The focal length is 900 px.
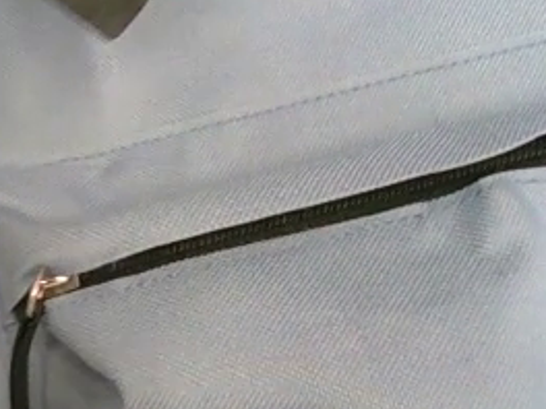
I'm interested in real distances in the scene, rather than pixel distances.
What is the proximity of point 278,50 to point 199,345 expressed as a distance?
86 millimetres

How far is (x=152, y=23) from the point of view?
0.25m

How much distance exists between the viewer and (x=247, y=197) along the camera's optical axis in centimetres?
23.1

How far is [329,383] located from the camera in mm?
215

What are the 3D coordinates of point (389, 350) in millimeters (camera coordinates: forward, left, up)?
(219, -26, -34)

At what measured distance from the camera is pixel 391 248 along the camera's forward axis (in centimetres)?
22.8

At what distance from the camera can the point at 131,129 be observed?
23.6 cm

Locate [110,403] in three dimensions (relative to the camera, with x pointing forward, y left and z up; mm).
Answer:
(211, 38, -48)

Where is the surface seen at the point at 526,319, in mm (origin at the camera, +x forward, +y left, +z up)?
(222, -55, -27)

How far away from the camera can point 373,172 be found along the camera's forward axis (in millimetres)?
237

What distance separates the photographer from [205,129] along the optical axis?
9.49 inches

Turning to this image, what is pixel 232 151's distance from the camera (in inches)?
9.47

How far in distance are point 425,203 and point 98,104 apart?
0.08 meters

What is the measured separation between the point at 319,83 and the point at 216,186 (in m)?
0.04

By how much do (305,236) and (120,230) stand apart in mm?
45

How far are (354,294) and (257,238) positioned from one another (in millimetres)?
26

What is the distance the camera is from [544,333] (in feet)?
0.72
